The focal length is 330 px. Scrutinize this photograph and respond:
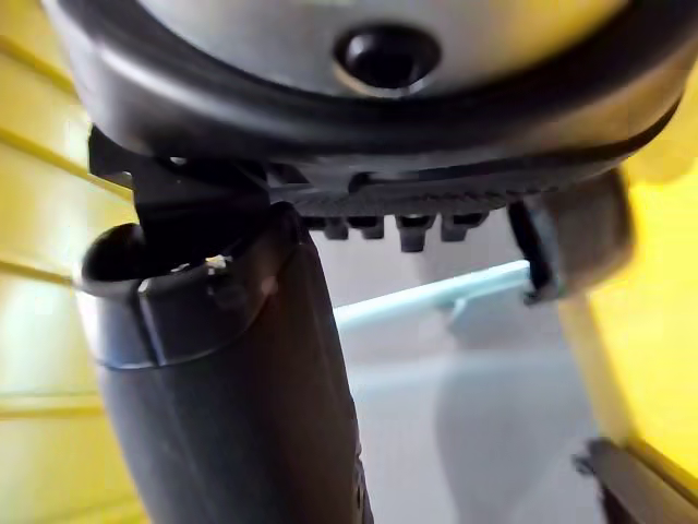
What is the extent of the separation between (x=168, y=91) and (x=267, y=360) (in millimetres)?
50

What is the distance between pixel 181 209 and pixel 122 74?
0.02m

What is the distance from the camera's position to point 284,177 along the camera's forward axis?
69mm

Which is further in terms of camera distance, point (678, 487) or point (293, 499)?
point (678, 487)

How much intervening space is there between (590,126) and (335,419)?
8.2 cm

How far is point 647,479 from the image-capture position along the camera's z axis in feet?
0.60

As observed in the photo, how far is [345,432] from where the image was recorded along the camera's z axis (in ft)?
0.28

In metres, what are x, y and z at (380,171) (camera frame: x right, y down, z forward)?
(0.005, -0.019, 0.065)

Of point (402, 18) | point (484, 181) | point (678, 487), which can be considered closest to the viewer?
point (402, 18)

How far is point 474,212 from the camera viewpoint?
8.7 centimetres

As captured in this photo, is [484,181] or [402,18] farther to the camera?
[484,181]

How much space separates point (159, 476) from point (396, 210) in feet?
0.25

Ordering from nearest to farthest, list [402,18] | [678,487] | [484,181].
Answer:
[402,18], [484,181], [678,487]

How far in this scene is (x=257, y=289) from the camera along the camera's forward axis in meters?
0.06

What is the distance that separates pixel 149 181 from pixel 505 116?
6.7 centimetres

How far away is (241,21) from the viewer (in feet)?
0.15

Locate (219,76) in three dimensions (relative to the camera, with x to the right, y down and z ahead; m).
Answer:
(-0.022, -0.031, 0.053)

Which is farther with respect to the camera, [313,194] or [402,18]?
[313,194]

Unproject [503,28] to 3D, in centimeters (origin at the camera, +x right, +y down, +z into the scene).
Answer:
(2.1, -3.4, 4.7)

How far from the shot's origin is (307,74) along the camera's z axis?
0.173 feet

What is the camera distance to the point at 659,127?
0.06 meters

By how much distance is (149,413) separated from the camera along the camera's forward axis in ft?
0.19
